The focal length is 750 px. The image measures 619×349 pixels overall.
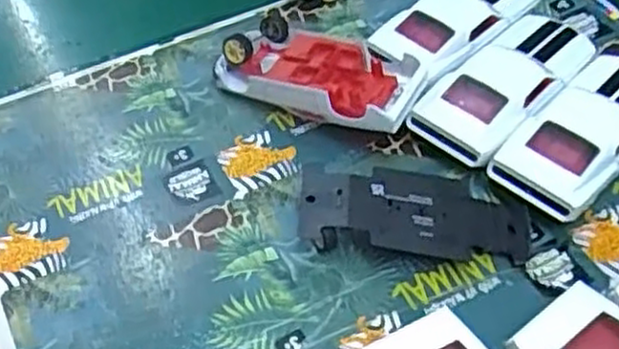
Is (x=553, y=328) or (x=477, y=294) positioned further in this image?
(x=477, y=294)

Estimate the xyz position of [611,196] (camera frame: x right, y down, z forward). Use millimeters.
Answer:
(166, 12, 443)

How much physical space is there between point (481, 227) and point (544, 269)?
0.038 meters

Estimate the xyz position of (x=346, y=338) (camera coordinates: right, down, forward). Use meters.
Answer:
(0.018, 0.082, 0.378)

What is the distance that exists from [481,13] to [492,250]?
0.168 meters

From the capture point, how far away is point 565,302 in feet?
1.202

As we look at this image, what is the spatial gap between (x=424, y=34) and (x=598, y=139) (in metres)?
0.119

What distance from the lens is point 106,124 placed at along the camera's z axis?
0.467 metres

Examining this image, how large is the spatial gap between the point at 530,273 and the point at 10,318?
0.273m

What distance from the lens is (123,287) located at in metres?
0.392

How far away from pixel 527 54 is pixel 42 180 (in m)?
0.303

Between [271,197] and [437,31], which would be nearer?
[271,197]

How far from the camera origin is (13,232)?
410mm

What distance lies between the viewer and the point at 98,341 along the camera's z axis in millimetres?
373

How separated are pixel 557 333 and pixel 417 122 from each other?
0.481 ft

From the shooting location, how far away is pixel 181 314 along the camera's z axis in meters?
0.386

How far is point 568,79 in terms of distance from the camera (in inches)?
18.33

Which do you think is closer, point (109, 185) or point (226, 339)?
point (226, 339)

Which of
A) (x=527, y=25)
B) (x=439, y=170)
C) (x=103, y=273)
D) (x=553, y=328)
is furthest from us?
(x=527, y=25)

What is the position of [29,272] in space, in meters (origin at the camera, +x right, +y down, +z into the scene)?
(-0.154, 0.054, 0.396)

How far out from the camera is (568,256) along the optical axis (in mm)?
417

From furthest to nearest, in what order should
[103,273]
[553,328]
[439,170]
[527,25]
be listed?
[527,25]
[439,170]
[103,273]
[553,328]

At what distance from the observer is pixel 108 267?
0.400 m
